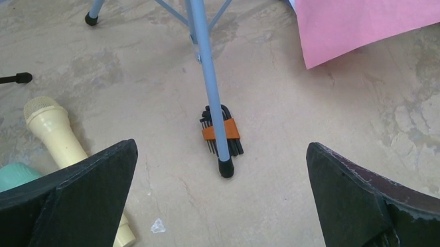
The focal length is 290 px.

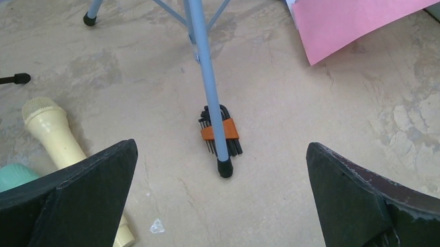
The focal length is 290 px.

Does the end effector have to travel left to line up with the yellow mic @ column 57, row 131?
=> yes
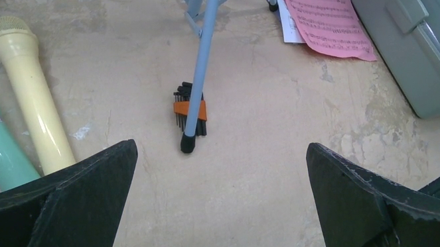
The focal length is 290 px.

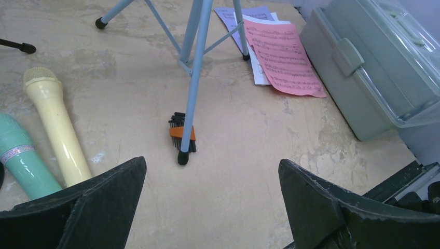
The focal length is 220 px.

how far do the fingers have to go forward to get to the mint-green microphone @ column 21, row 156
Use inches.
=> 3.2
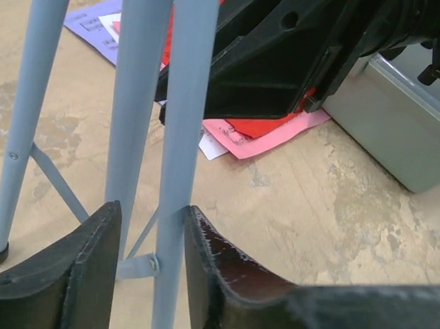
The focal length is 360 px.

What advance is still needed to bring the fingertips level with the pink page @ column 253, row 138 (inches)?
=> 9.4
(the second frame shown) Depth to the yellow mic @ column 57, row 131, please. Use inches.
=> 14.4
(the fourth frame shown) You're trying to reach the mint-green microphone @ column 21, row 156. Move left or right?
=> left
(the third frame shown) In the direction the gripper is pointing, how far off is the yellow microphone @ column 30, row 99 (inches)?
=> 5.3
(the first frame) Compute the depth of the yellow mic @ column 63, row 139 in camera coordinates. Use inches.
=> 14.2
